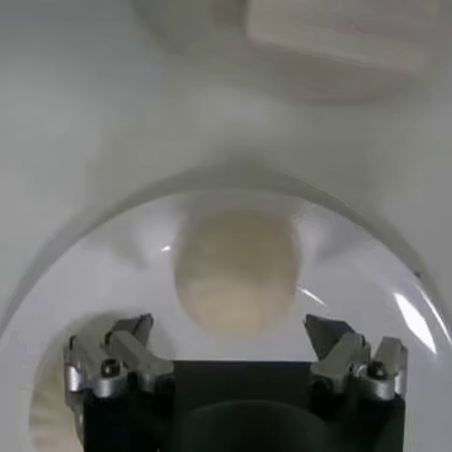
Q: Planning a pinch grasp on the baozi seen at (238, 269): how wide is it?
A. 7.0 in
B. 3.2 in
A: B. 3.2 in
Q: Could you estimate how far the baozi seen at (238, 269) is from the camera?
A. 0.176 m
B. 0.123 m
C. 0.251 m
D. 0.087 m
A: C. 0.251 m
